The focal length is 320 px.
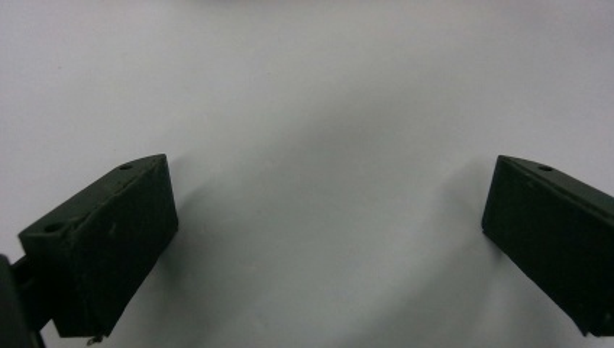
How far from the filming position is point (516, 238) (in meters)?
0.075

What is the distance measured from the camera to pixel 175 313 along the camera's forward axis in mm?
88

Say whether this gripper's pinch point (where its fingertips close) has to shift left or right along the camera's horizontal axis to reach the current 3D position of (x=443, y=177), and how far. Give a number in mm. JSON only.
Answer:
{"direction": "right", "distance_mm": 35}

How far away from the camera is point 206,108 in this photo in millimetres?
112

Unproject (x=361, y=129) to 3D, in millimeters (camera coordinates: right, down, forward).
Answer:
(19, -15, 110)

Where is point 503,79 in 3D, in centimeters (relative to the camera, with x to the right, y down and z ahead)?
(7.4, -3.6, 11.8)

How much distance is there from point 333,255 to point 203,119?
2.53 inches

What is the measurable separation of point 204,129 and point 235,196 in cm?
2.7

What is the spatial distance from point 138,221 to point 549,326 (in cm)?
11.0

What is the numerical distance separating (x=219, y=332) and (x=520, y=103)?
126 mm

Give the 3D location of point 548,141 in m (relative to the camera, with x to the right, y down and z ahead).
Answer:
(0.084, -0.011, 0.108)

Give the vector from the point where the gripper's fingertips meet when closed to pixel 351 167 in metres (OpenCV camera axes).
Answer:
(0.005, -0.004, -0.007)

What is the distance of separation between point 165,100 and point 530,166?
0.113m

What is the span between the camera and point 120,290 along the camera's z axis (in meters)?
0.063

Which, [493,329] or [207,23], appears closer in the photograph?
[493,329]

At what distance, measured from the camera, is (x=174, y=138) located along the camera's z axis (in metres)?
0.108

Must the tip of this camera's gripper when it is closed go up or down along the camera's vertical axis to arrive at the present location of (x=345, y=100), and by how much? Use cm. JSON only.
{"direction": "up", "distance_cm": 2.8}

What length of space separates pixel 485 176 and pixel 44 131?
15.2 centimetres

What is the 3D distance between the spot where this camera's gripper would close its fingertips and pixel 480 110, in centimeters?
5.8

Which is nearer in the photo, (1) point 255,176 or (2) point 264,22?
(1) point 255,176

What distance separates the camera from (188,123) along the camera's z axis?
11.0 cm

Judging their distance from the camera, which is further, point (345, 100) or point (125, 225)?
point (345, 100)

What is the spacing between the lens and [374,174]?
103 millimetres

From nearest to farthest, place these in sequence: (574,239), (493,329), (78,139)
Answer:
1. (574,239)
2. (493,329)
3. (78,139)

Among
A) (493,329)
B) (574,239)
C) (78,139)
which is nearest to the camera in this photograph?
(574,239)

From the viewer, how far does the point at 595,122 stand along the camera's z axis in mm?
111

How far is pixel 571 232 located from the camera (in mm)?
61
